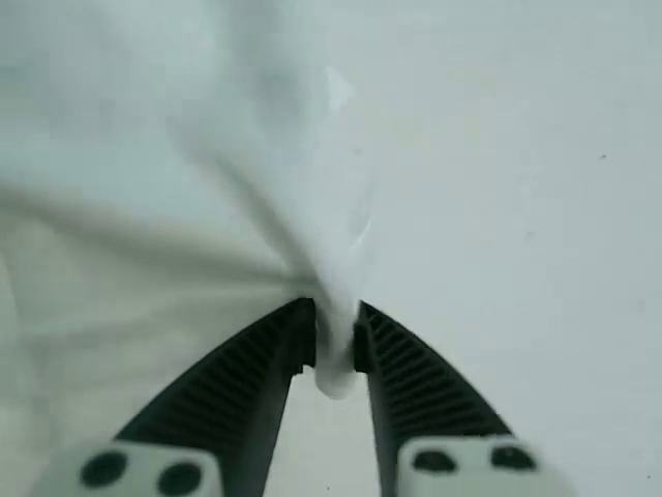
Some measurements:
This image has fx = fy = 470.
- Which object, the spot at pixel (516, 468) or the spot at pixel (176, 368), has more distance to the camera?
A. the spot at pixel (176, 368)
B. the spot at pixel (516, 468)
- A
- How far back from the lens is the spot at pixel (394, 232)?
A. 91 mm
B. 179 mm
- B
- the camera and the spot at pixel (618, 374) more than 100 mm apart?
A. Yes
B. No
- A
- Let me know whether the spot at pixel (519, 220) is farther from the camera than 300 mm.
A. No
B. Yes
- A
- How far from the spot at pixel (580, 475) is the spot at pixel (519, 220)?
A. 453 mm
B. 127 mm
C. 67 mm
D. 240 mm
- B
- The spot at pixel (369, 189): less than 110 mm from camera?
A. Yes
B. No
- B
